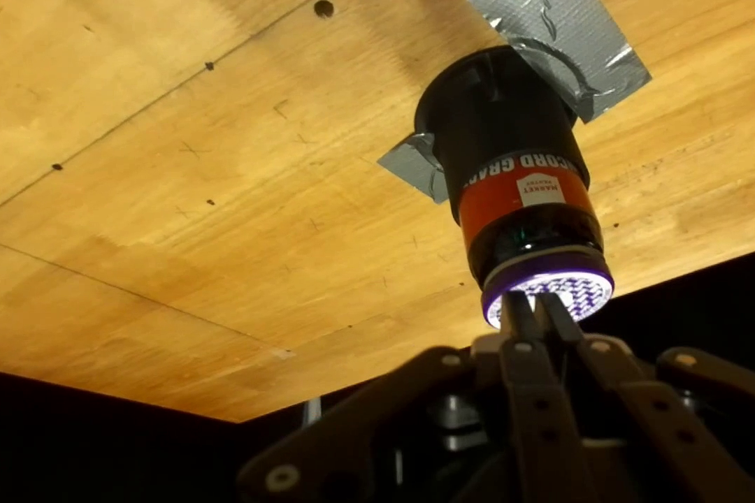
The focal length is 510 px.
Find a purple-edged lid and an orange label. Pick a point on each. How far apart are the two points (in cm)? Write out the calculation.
Purple-edged lid: pixel (568, 273), depth ≈ 23.6 cm
Orange label: pixel (531, 179), depth ≈ 25.8 cm
Offset in the image plane ≈ 4.9 cm
Depth offset = 25.8 - 23.6 = 2.2 cm
Straight-line distance = √(offset in the image plane² + depth offset²) = √(4.9² + 2.2²) = 5.4 cm
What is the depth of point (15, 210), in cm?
34.5
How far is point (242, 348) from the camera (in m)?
0.586
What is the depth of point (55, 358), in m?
0.535
